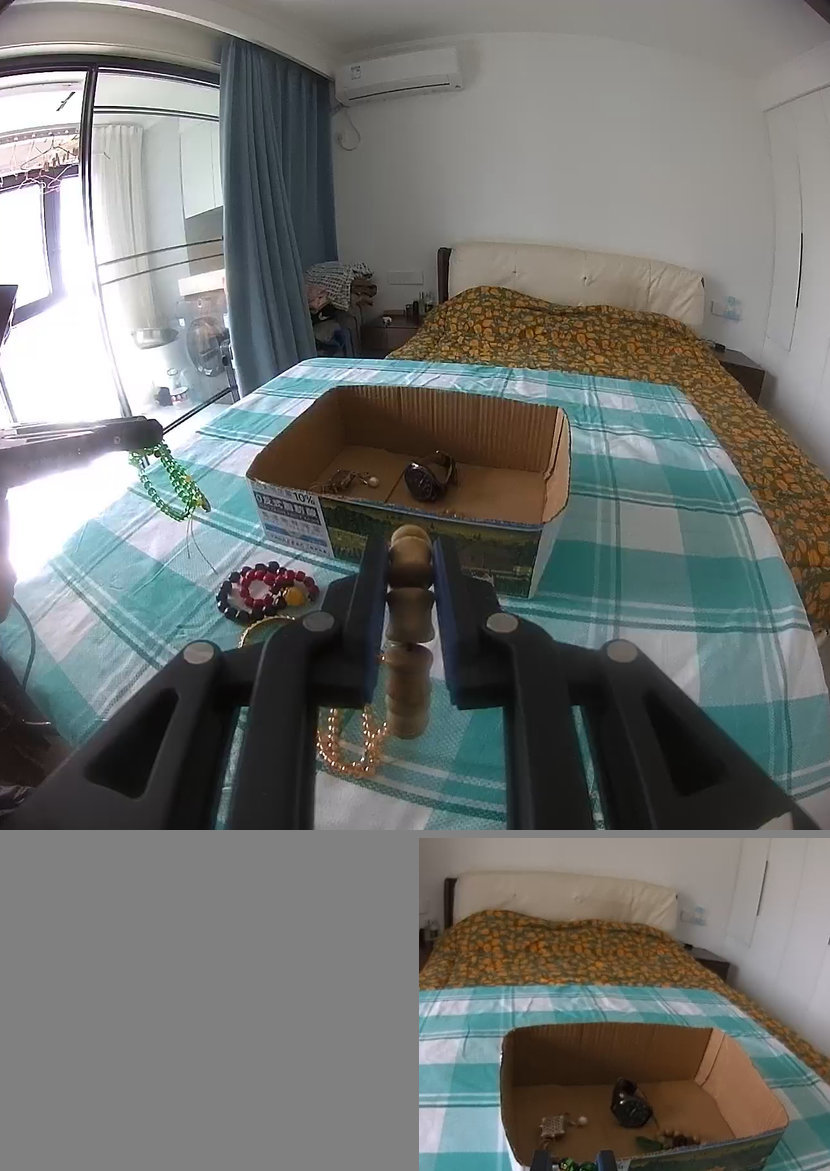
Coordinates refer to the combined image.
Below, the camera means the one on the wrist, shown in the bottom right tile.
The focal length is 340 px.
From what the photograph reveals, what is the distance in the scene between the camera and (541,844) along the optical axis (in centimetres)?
225.0

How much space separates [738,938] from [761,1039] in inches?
96.53

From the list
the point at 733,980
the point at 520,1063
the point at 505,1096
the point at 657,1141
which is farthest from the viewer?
the point at 733,980

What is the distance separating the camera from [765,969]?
2612mm

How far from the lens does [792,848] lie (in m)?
2.21

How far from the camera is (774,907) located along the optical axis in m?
2.48

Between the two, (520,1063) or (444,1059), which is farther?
(444,1059)

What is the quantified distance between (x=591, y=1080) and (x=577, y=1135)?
9.9 cm

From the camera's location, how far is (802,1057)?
132.0 centimetres

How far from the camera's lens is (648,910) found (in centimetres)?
256.8

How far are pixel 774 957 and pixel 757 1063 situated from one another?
219.6cm

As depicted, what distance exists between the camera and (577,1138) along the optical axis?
35.3cm

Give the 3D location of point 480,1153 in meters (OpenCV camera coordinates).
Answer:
(-0.152, 0.156, 0.307)

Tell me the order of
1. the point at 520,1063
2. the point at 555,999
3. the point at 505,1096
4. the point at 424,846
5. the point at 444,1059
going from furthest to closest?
the point at 424,846 → the point at 555,999 → the point at 444,1059 → the point at 520,1063 → the point at 505,1096

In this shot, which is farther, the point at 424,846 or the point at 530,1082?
the point at 424,846

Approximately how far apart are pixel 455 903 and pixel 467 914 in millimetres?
146

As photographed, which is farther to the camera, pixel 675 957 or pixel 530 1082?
pixel 675 957

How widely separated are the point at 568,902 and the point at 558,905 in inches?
3.14

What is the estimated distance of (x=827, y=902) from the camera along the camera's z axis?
1970 millimetres

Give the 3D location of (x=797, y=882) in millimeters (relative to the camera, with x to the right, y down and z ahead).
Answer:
(1330, -986, 2217)

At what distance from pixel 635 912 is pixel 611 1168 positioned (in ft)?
8.39

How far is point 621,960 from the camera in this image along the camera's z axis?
2154mm

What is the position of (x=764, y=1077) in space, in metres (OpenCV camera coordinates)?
(0.255, 0.119, 0.560)
